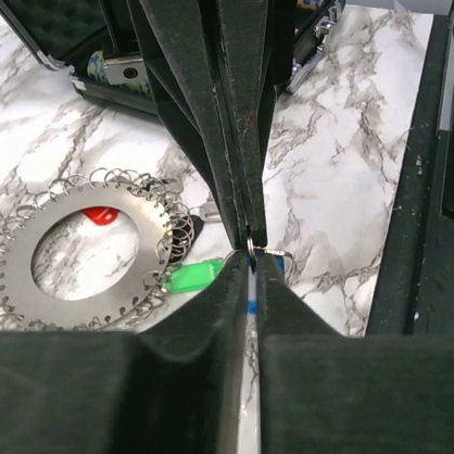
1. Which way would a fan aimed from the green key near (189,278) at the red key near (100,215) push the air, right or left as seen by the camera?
left
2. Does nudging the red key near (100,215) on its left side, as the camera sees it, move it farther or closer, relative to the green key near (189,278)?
closer
